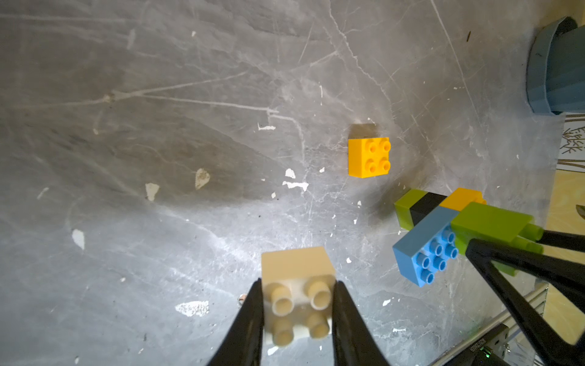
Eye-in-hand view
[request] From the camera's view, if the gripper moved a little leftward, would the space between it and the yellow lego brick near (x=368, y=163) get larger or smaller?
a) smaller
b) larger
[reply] b)
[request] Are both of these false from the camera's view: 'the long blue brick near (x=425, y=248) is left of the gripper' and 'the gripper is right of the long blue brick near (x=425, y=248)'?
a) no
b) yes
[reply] b)
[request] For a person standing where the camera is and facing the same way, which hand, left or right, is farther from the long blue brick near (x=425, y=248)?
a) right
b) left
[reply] b)
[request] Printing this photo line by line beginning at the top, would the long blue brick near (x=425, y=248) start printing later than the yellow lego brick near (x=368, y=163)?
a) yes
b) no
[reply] a)
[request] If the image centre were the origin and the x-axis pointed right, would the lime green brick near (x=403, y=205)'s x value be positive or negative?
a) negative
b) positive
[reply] b)
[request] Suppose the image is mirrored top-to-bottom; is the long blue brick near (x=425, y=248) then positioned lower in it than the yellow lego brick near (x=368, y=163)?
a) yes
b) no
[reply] b)
